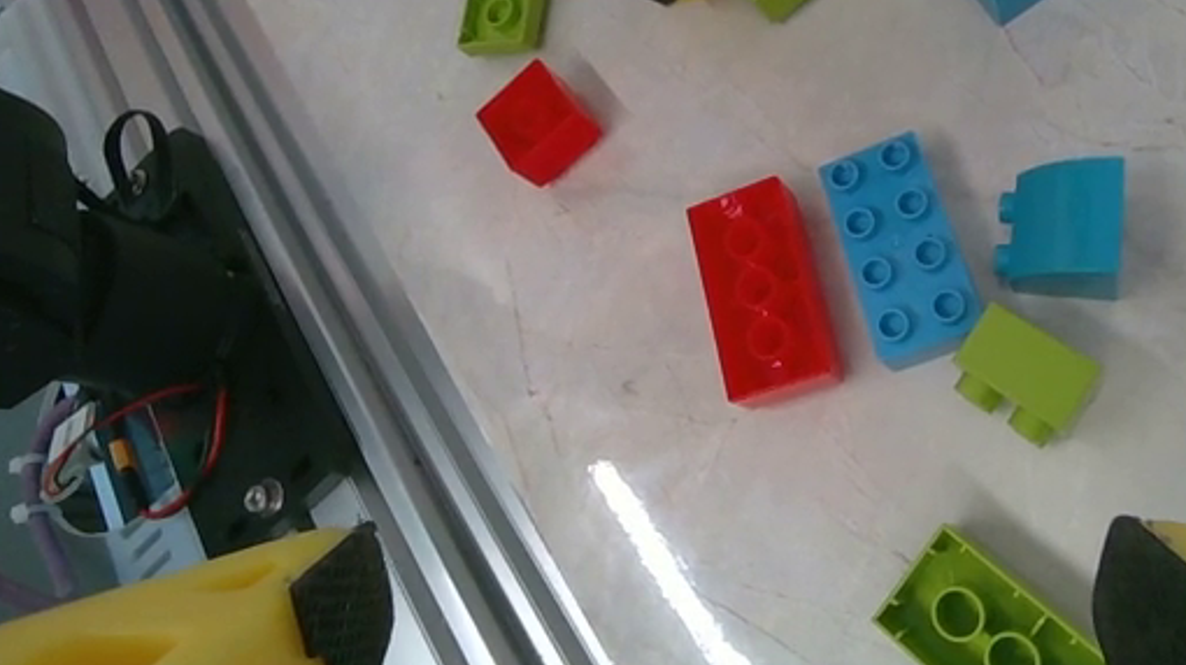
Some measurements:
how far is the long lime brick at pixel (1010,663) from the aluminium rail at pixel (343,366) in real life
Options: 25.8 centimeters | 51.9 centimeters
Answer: 25.8 centimeters
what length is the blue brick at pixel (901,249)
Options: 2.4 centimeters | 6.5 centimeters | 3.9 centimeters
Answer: 6.5 centimeters
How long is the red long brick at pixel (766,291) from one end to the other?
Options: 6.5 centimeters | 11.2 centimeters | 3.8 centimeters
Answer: 6.5 centimeters
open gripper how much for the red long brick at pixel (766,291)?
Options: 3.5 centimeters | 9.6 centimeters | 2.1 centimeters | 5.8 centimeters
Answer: 3.5 centimeters
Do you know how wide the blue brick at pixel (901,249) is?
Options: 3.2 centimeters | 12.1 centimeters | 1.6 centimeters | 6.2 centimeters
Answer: 3.2 centimeters
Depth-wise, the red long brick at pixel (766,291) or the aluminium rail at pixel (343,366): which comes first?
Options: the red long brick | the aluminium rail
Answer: the red long brick
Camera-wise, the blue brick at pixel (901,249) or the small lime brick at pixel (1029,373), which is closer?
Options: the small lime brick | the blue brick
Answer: the small lime brick
